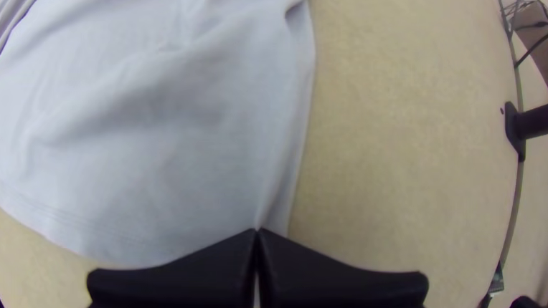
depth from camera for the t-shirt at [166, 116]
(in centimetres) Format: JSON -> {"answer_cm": 12.0}
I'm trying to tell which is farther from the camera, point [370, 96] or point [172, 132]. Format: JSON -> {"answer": "point [370, 96]"}
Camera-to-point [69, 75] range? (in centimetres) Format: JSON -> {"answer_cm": 11.9}
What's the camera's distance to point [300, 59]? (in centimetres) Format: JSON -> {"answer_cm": 13.6}
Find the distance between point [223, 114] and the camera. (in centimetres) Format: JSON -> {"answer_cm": 12.6}
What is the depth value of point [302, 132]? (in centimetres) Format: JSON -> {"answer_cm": 13.2}
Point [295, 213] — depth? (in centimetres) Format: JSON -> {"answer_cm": 12.5}
